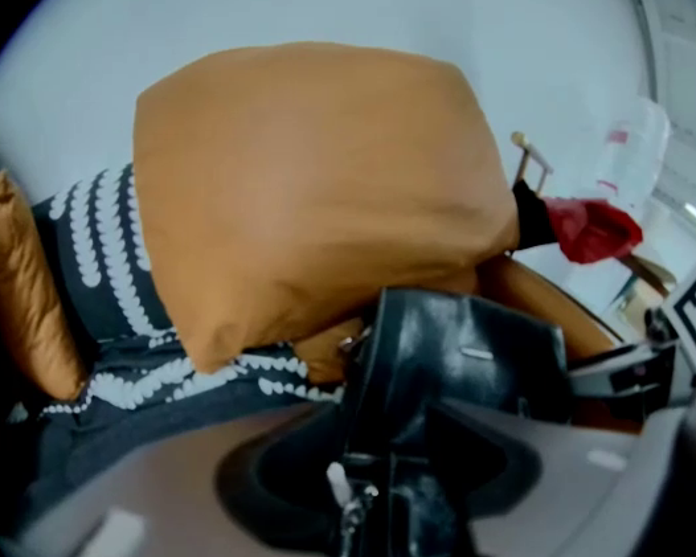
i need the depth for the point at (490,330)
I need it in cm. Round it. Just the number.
15
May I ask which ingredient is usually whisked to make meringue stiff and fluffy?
Egg whites
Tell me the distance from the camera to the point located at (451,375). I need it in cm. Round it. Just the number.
14
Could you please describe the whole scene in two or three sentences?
A large orange-brown cushion rests against dark fabric with a white leaf-like pattern, with a shiny black leather-like item in front of it. Something red and crumpled sticks out to the right of the cushion, and part of another orange-brown cushion shows at the left edge. The wall behind is pale, and parts of the gripper appear blurred in the foreground.
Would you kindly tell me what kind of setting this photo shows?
It looks like an indoor seating area with cushions against a pale wall.
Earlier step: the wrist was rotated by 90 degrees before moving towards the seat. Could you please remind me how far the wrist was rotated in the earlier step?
The wrist was rotated by 90 degrees.
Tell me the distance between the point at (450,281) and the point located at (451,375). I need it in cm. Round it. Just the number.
15
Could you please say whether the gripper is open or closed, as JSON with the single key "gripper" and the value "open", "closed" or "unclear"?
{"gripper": "unclear"}
